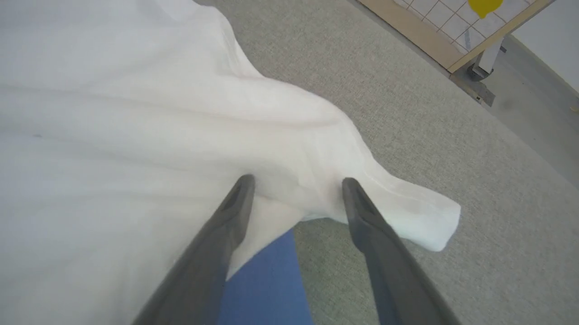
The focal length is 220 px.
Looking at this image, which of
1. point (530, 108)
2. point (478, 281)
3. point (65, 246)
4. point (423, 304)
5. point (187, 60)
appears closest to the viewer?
point (423, 304)

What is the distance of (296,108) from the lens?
119 millimetres

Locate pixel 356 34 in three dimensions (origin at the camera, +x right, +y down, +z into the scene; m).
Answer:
(0.050, -0.095, 0.165)

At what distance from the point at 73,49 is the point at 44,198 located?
7.3 cm

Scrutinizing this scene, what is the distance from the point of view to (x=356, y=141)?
12.3cm

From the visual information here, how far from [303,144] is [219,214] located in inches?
2.08

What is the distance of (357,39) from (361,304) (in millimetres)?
173

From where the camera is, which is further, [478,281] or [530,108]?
[530,108]

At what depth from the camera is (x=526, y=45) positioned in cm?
60.7

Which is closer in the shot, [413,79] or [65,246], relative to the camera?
[65,246]

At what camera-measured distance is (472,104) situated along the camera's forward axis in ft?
0.576

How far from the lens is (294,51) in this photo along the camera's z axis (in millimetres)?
146

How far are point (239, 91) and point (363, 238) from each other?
0.088m

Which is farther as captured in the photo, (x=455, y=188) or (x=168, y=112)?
(x=455, y=188)

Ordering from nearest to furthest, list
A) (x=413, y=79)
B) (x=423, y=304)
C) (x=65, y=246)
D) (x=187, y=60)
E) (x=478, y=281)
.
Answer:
(x=423, y=304)
(x=65, y=246)
(x=187, y=60)
(x=478, y=281)
(x=413, y=79)

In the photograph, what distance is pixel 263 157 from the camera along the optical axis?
0.107m

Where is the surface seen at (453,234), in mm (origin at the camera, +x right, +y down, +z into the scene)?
(102, 45, 137)

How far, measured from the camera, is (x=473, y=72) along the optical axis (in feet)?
2.003

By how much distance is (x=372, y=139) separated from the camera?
14.2 centimetres

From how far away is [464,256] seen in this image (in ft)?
0.442

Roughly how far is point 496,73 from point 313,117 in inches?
34.37

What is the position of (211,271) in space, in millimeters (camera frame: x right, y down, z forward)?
(-23, 32, 64)
